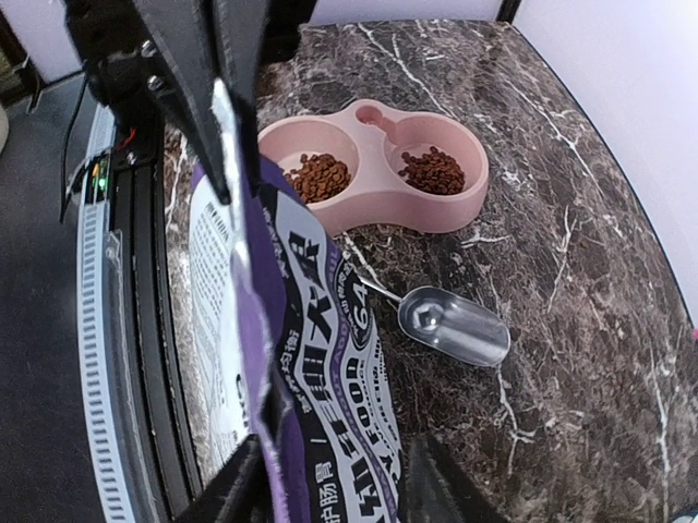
* **the metal scoop near 434,316 left/right of gripper:** Right
* **end effector to the metal scoop near 434,316 axial:** 235 mm
